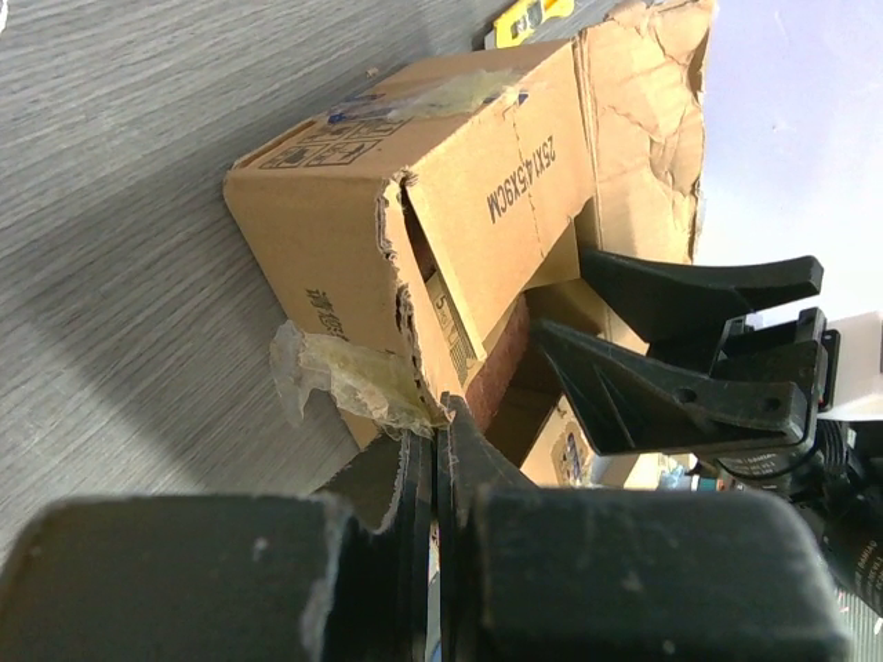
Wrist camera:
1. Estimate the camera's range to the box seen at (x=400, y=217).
About 15.6 cm.
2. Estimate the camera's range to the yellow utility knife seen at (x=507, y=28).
About 35.0 cm.
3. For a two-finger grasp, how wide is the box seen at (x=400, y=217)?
roughly 16.3 cm
